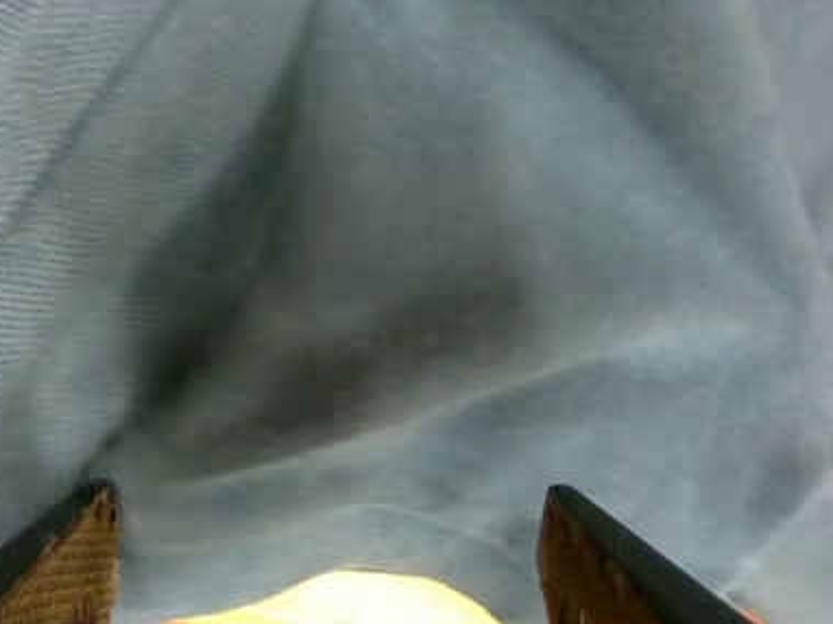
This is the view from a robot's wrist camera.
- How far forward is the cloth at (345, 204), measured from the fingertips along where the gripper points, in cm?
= 6.4
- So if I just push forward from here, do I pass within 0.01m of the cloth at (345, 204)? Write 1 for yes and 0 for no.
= 0
